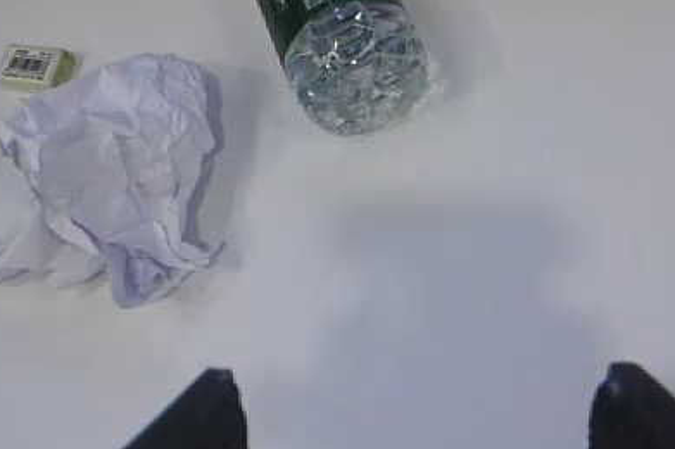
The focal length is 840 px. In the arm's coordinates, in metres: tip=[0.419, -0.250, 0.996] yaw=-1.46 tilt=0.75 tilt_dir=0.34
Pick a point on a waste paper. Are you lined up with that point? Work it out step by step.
Waste paper: pixel (113, 177)
Going straight down, the gripper lands at: (517, 445)
Gap right in the image ≈ -0.156 m
Gap up in the image ≈ 0.107 m
Image right, in the arm's axes = (cos(yaw), sin(yaw)) = (cos(-1.46), sin(-1.46)) = (0.111, -0.994)
Image up, in the arm's axes = (-sin(yaw), cos(yaw)) = (0.994, 0.111)
Move = gap right × image right + gap up × image up = -0.156 × (0.111, -0.994) + 0.107 × (0.994, 0.111) = (0.089, 0.167) m
Goal = tip + move = (0.419, -0.250) + (0.089, 0.167) = (0.508, -0.083) m
Length of the move = √(0.089² + 0.167²) = 0.189 m
Lined up (within 0.02 m)? 0.189 ≥ 0.02, so no
